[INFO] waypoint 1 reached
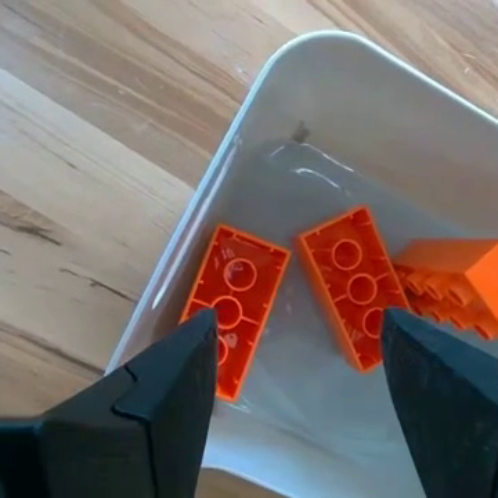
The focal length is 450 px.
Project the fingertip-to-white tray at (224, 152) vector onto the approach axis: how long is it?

3.0 centimeters.

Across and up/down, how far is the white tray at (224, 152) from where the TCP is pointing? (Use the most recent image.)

2.1 centimeters left, 3.7 centimeters up.

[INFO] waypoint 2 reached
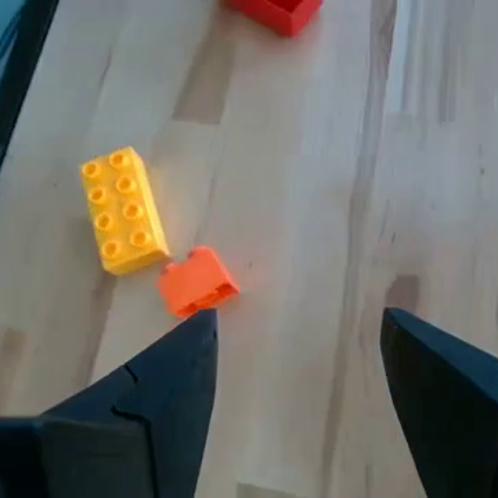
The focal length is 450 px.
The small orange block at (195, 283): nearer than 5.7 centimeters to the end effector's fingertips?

No.

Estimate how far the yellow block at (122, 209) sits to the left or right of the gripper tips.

8.6 centimeters left.

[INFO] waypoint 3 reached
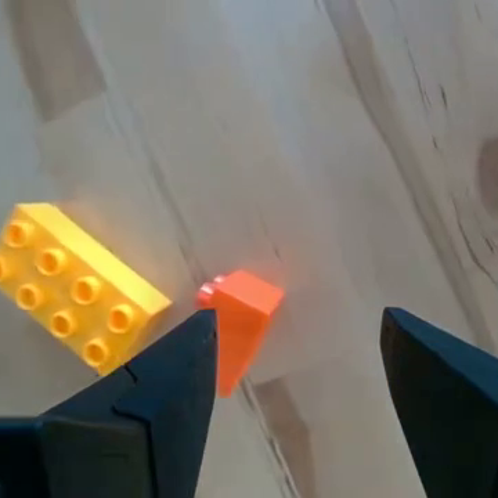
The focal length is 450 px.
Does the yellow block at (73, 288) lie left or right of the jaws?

Left.

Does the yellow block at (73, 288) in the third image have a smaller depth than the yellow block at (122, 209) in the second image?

Yes.

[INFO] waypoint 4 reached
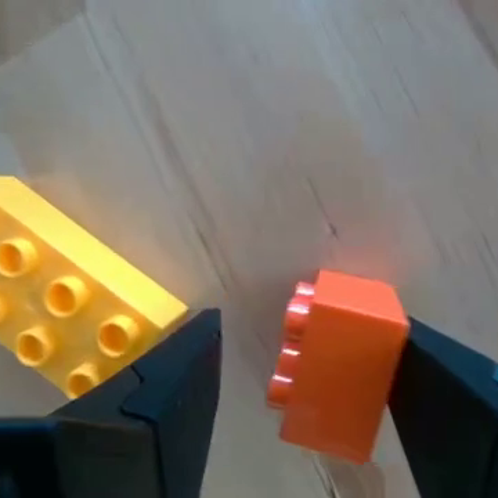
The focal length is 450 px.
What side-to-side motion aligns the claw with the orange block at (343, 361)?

0.7 centimeters right.

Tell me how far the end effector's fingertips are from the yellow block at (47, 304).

6.2 centimeters.

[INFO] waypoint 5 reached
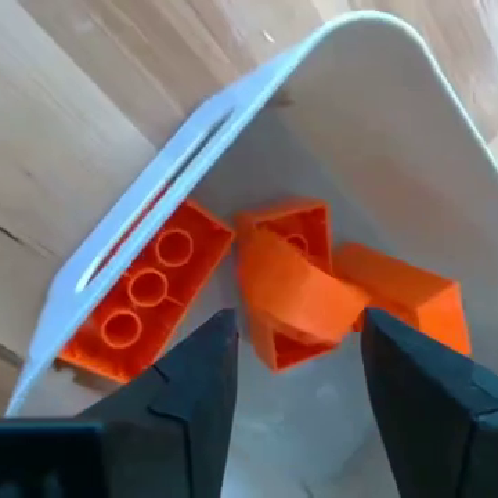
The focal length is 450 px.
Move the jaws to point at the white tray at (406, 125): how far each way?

3.4 centimeters right, 4.3 centimeters up.

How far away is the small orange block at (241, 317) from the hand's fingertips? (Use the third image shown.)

3.5 centimeters.

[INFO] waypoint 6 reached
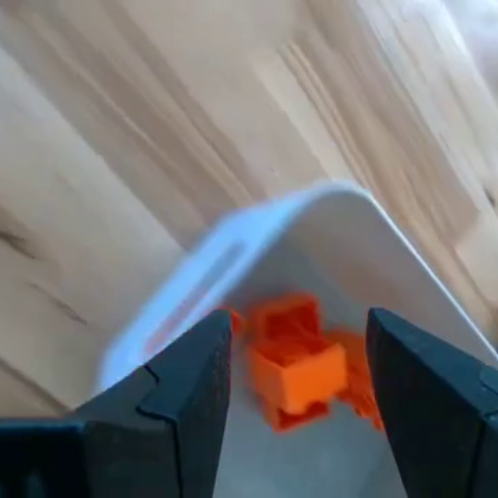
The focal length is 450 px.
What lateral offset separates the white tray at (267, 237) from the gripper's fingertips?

0.9 centimeters left.

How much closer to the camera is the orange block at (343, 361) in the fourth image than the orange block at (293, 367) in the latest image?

9.6 centimeters.

